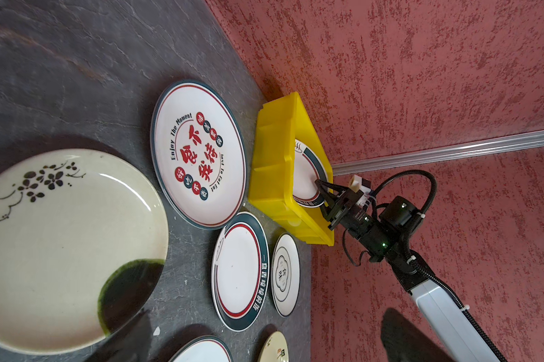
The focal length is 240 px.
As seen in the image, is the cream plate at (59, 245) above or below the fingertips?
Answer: above
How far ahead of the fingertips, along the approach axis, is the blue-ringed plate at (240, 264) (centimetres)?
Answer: 25.8 centimetres
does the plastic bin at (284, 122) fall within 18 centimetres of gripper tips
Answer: no
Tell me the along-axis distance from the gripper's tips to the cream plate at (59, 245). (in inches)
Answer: 3.7 inches
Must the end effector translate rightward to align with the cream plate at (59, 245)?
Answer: no
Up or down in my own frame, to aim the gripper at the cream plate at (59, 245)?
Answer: down
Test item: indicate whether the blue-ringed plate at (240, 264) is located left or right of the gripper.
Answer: left
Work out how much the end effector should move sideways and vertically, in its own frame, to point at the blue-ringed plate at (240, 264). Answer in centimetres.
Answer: 4.3 centimetres left; 21.0 centimetres down
